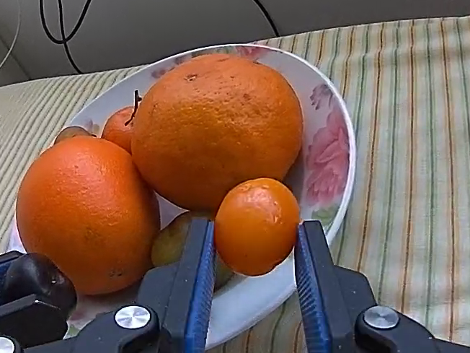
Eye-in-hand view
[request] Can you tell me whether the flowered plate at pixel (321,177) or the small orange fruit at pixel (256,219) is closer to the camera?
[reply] the small orange fruit
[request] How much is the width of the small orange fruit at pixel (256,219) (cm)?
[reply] around 2.2 cm
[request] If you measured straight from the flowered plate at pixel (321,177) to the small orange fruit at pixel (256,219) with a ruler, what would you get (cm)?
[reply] around 6.7 cm
